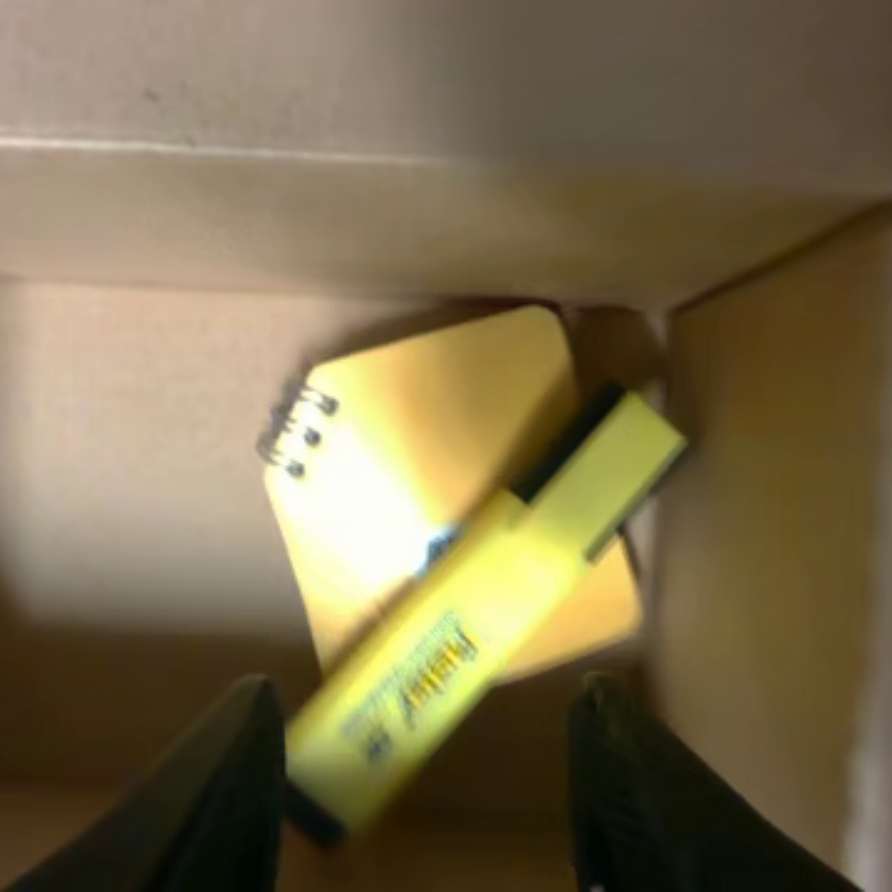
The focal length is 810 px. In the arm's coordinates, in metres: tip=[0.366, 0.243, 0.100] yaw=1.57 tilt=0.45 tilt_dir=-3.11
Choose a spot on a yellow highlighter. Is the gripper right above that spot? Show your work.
Yellow highlighter: pixel (479, 618)
Going straight down, the gripper lands at: (427, 616)
Error right in the image ~ 0.010 m
Error up in the image ~ -0.001 m
Image right, in the arm's axes = (cos(yaw), sin(yaw)) = (cos(1.57), sin(1.57)) = (0.001, 1.000)
Image up, in the arm's axes = (-sin(yaw), cos(yaw)) = (-1.000, 0.001)
Move = error right * image right + error up * image up = 0.010 * (0.001, 1.000) + (-0.001) * (-1.000, 0.001) = (0.001, 0.010) m
New position = tip + move = (0.366, 0.243) + (0.001, 0.010) = (0.367, 0.253) m
Length of the move = sqrt(0.001**2 + 0.010**2) = 0.010 m
Lined up (within 0.02 m)? 0.010 < 0.02, so yes
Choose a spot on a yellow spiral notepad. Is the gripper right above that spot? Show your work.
Yellow spiral notepad: pixel (407, 447)
Going straight down, the gripper lands at: (427, 616)
Error right in the image ~ -0.005 m
Error up in the image ~ 0.035 m
Image right, in the arm's axes = (cos(yaw), sin(yaw)) = (cos(1.57), sin(1.57)) = (0.001, 1.000)
Image up, in the arm's axes = (-sin(yaw), cos(yaw)) = (-1.000, 0.001)
Move = error right * image right + error up * image up = -0.005 * (0.001, 1.000) + 0.035 * (-1.000, 0.001) = (-0.035, -0.005) m
New position = tip + move = (0.366, 0.243) + (-0.035, -0.005) = (0.331, 0.238) m
Length of the move = sqrt((-0.035)**2 + (-0.005)**2) = 0.035 m
Lined up (within 0.02 m)? 0.035 >= 0.02, so no
